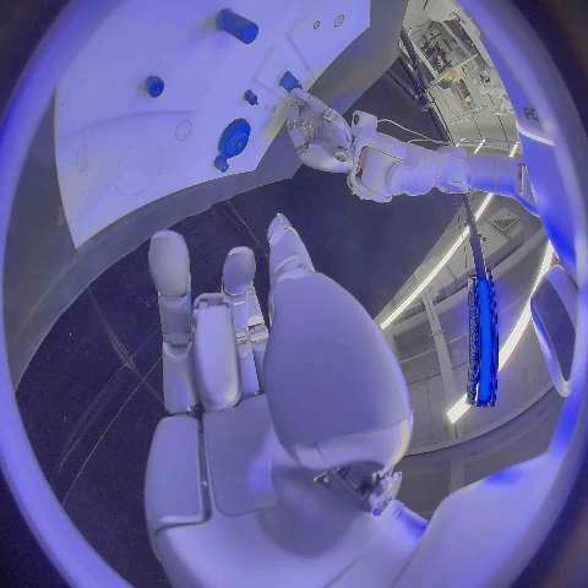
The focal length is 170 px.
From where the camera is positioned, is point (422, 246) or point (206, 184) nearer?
point (206, 184)

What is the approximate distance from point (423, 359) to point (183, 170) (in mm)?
3099

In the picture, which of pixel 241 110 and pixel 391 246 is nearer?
pixel 241 110

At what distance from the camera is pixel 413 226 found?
921mm

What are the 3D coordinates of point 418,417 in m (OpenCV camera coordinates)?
(1.800, 1.367, 1.618)

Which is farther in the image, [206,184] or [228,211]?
[228,211]

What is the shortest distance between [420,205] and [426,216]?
8.9cm

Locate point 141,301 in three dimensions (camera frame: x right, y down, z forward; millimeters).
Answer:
(-630, 29, 548)

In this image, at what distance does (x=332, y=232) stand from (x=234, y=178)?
2.502 ft

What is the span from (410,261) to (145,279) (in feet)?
5.36

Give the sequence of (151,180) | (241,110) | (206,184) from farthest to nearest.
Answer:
(206,184) > (241,110) > (151,180)

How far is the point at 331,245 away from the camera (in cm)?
102.7

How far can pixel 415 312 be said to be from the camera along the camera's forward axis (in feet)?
8.23

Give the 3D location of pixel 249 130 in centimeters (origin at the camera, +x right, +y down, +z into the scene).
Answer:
(-6.5, -22.0, 22.3)

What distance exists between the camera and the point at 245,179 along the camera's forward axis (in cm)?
41.4

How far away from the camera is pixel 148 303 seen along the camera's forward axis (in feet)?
1.88

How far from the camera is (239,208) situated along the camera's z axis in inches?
39.07

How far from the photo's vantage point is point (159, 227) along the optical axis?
0.23 metres

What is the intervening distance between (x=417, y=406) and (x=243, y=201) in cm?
286.6

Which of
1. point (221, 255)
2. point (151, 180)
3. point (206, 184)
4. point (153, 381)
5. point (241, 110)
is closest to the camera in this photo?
point (151, 180)

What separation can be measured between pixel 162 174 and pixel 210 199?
176mm

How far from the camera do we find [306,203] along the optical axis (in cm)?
94.0

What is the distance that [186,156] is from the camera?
0.577ft
